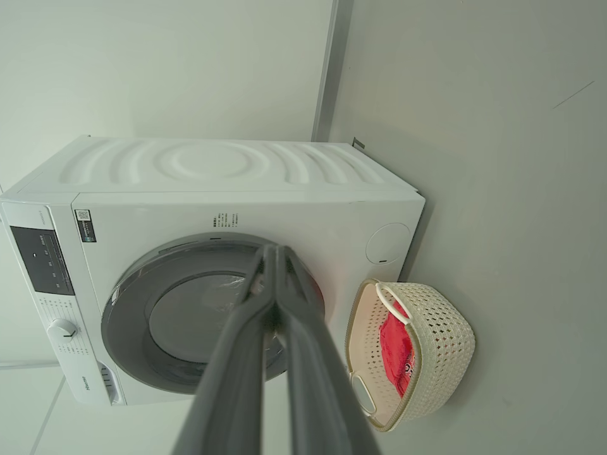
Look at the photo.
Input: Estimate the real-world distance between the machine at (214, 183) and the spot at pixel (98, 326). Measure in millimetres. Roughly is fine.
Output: About 383 millimeters
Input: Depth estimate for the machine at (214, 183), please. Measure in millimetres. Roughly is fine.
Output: About 575 millimeters
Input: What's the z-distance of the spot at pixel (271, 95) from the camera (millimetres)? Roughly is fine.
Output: About 1007 millimeters
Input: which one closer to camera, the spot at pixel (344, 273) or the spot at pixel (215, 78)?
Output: The spot at pixel (344, 273)
